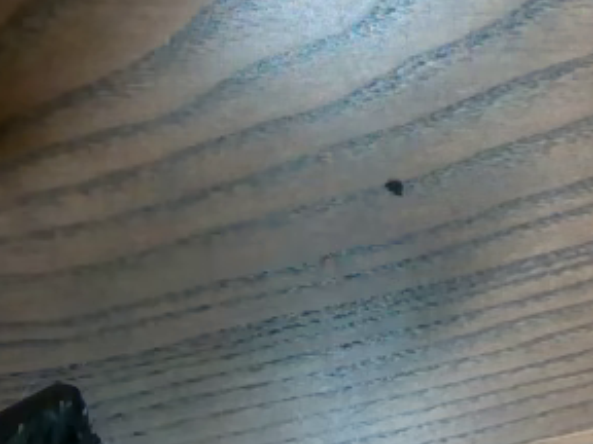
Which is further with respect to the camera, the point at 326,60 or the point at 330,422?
the point at 330,422

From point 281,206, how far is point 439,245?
3.6 centimetres

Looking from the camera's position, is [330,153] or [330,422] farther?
[330,422]

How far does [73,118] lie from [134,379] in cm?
5.6

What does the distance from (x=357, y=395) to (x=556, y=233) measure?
6.0 centimetres

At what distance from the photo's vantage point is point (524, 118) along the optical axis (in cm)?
13.9

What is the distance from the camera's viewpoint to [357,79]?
5.17 inches

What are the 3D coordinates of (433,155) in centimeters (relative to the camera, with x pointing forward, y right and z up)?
(13.9, 2.9, 1.4)

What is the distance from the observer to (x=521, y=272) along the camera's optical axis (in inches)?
5.99

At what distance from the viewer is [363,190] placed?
5.51 inches

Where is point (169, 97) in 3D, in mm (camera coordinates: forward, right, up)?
(129, -23, 23)

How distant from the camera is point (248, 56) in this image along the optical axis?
0.128 metres

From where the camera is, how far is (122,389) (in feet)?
0.490

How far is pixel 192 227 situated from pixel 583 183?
8.7 cm

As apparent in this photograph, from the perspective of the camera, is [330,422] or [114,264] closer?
[114,264]

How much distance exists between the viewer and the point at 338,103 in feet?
0.436

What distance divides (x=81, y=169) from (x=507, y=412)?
4.52 inches

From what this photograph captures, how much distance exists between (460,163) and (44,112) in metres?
0.080

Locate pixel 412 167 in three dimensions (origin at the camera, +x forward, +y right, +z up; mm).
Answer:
(139, 25, 12)

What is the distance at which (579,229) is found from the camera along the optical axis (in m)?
0.150

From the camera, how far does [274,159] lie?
135 millimetres
